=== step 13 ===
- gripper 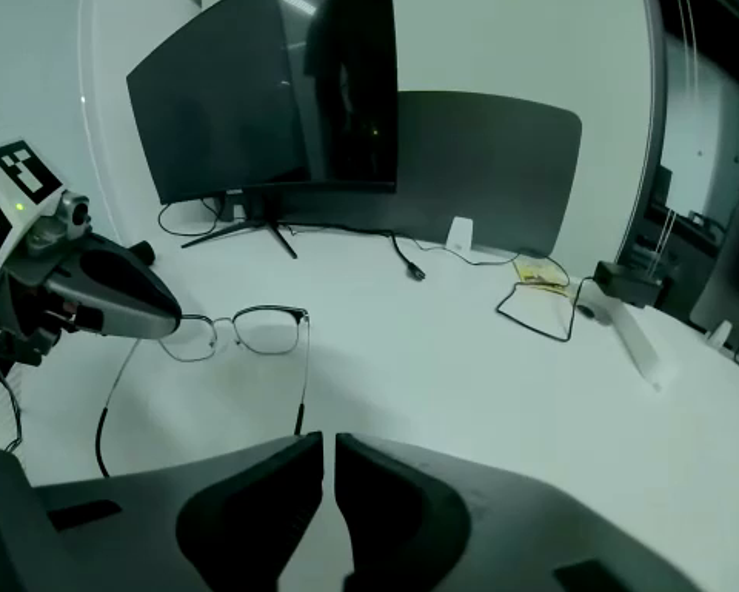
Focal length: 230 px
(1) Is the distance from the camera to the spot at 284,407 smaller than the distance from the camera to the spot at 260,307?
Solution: yes
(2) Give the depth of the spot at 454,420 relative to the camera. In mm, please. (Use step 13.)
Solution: I'd say 151 mm.
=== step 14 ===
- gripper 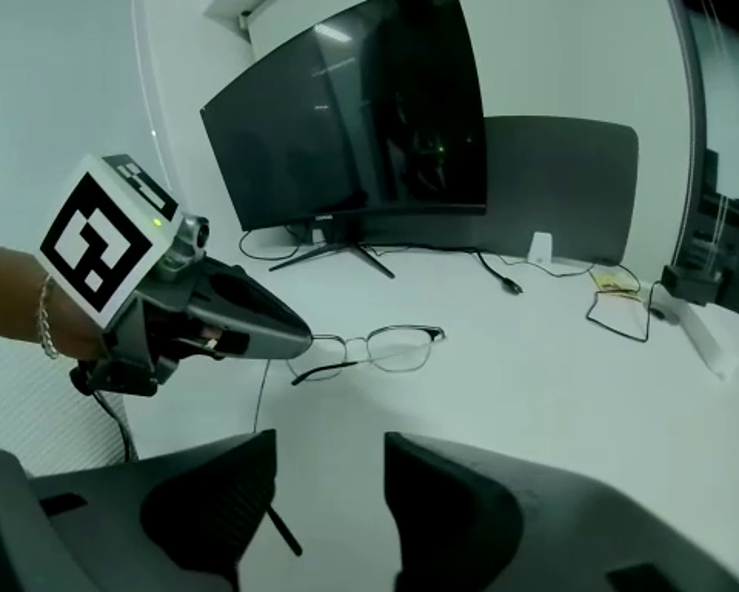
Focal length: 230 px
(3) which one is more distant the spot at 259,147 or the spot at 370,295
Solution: The spot at 259,147 lies farther out.
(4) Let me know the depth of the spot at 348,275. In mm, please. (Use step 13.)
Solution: Its depth is about 327 mm.
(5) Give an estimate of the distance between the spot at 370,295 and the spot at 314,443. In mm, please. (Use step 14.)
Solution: Roughly 251 mm in a straight line.
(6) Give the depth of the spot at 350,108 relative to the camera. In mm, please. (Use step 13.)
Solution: The camera is 279 mm from the spot at 350,108.
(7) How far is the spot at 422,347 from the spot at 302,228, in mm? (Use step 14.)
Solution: About 476 mm.
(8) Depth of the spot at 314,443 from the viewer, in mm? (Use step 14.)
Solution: 167 mm or so.
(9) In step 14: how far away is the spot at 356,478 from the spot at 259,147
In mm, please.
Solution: Close to 609 mm.
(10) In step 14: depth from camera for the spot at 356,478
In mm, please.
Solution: I'd say 139 mm.
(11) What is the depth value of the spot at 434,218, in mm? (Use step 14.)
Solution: Roughly 488 mm from the viewpoint.
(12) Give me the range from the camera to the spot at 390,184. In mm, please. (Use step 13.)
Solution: Somewhere near 329 mm.
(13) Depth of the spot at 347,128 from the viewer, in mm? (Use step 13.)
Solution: 297 mm.
